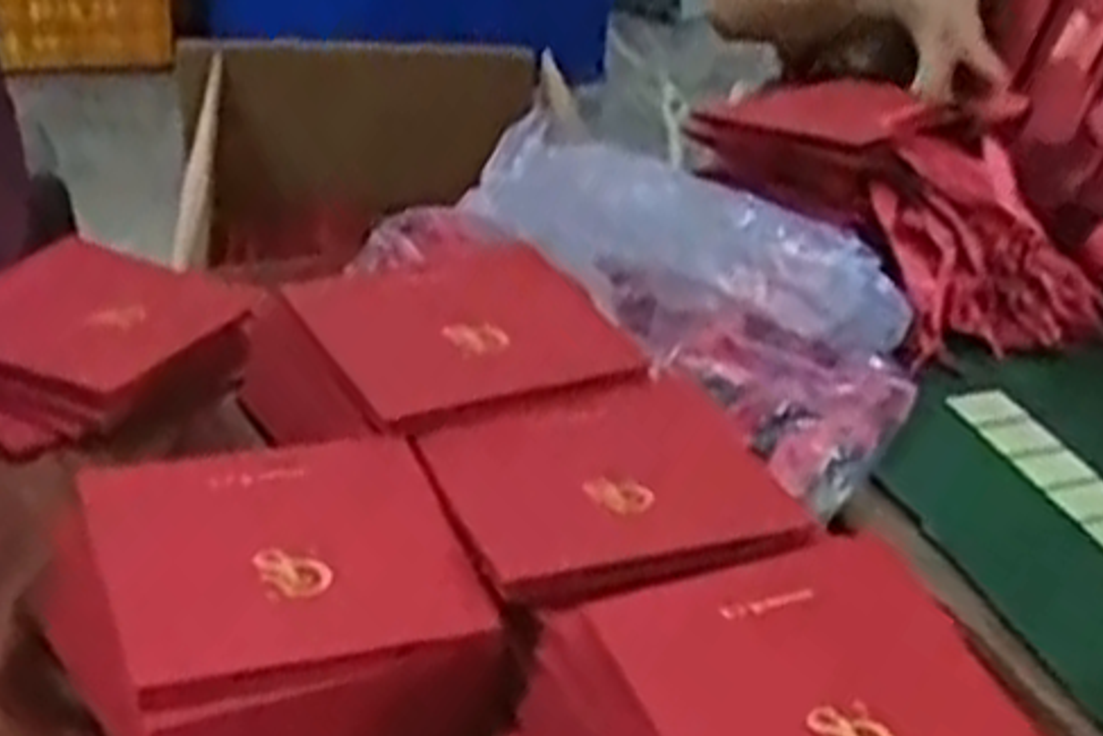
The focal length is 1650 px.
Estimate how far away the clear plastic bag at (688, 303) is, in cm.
88.8
